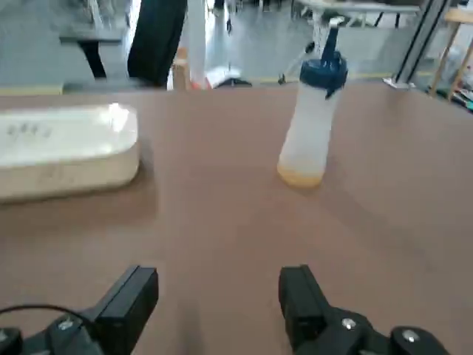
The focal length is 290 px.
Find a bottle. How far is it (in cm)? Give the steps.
Location: (303, 158)
Edges: (297, 100), (334, 109)
Apparent size = √((334 - 297)² + (109 - 100)²) = 38 px
Physical size ≈ 4.5 cm
Depth = focal length × physical size / apparent size = 290 × 4.5 / 38 = 34.3 cm
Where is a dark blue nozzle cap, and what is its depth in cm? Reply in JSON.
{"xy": [326, 73], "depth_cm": 30.2}
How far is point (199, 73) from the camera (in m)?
2.185
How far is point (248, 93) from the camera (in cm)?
65.1
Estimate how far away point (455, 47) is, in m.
2.847
